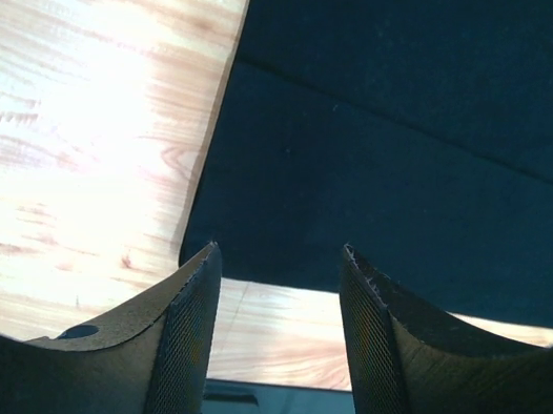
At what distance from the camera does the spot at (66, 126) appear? 24.2 centimeters
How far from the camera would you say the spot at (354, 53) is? 26.8 centimeters
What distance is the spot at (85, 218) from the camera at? 26.3 centimeters
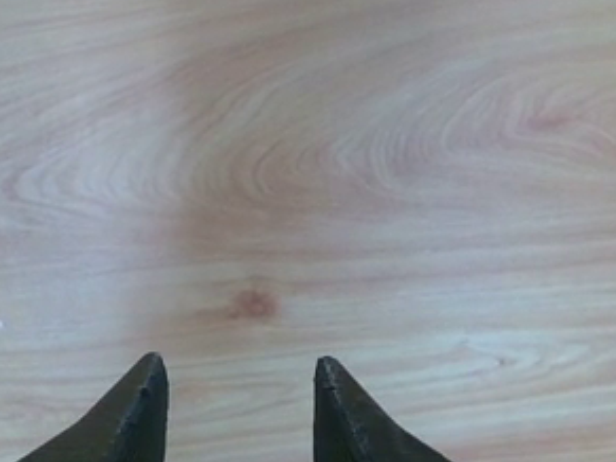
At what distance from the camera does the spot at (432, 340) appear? 32.2 centimeters
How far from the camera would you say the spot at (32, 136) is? 28.6 centimeters
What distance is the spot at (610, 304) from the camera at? 33.0 centimeters
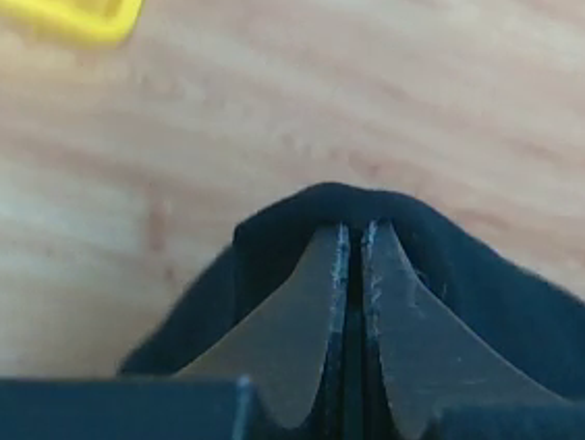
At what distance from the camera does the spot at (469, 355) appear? 8.4 centimeters
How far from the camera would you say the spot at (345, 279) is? 11.1 centimeters
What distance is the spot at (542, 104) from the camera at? 69.3 centimeters
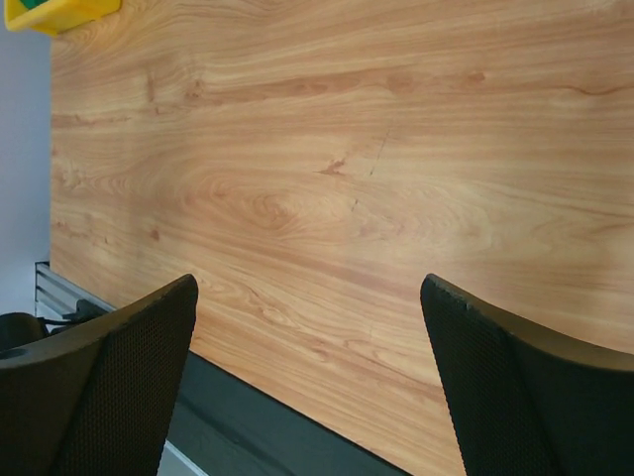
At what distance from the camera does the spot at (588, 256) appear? 19.2 centimeters
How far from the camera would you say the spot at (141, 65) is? 45.2 centimeters
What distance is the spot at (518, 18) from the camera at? 20.6 centimeters
